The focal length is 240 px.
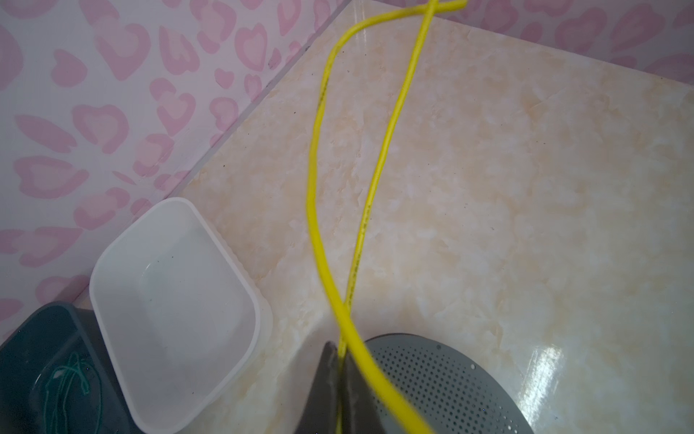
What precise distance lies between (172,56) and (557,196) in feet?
1.866

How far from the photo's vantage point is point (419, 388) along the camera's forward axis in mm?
211

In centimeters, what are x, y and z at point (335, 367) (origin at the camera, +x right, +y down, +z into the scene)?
(-0.1, 4.5, 7.8)

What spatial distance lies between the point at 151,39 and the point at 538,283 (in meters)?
0.579

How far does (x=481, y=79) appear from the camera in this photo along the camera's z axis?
1.309ft

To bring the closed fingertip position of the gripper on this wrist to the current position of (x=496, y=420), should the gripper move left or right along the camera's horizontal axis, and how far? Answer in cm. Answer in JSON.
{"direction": "right", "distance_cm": 12.9}

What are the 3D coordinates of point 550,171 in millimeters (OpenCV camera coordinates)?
(285, -56, 325)

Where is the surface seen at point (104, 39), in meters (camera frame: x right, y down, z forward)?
(-0.290, -0.206, 0.302)

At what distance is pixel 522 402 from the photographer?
9.75 inches

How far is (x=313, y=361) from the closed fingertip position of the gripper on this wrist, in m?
0.233

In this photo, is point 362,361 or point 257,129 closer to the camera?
point 362,361

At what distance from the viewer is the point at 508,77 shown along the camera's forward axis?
15.38 inches

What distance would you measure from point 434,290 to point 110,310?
16.12 inches

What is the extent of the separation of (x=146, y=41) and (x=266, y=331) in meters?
0.396

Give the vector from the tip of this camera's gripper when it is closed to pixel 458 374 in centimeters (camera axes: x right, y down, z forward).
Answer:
(10.5, 7.7, 11.6)

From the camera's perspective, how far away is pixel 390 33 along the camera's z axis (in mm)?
476

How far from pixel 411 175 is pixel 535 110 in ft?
0.676

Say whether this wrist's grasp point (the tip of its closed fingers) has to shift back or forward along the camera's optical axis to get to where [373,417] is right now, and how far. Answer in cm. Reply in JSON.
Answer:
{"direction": "back", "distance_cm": 3.4}

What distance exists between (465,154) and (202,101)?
44.1cm

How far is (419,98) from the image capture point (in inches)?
16.05

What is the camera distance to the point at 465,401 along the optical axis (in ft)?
0.666

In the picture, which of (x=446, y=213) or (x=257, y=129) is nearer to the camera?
(x=446, y=213)

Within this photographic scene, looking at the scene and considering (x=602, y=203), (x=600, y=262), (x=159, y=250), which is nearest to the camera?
(x=600, y=262)

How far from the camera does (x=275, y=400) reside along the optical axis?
0.288 meters

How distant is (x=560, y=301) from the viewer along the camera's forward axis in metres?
0.272

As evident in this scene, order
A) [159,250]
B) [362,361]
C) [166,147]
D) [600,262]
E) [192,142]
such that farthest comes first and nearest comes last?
[192,142], [166,147], [159,250], [600,262], [362,361]

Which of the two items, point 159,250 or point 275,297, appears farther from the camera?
point 159,250
